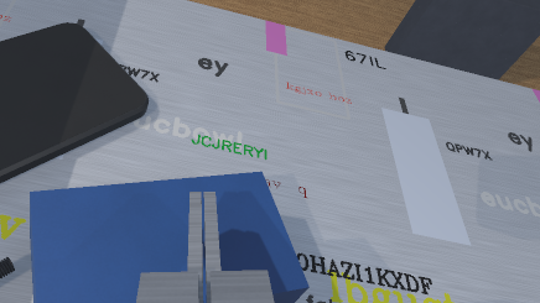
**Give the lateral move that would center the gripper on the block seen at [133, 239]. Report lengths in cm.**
Estimate: 2.4 cm left.

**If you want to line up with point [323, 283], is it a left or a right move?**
That's right.

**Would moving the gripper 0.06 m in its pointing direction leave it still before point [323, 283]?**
no

